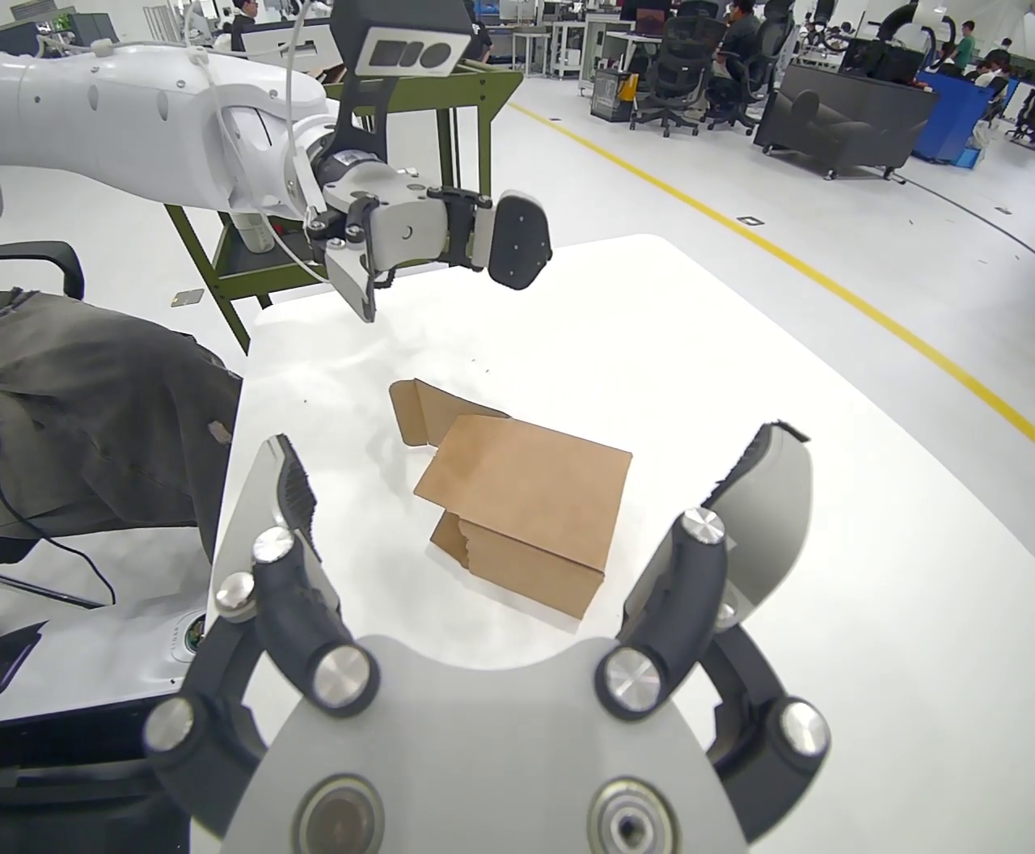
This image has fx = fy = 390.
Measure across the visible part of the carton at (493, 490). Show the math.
Real span ~ 10.6 cm
Edge pixels: (467, 569), (518, 420)
Apparent span = sqrt((518 - 467)**2 + (569 - 420)**2) = 157 px
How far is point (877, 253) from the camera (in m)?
1.940
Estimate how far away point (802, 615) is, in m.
0.241
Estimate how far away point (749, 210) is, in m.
2.312
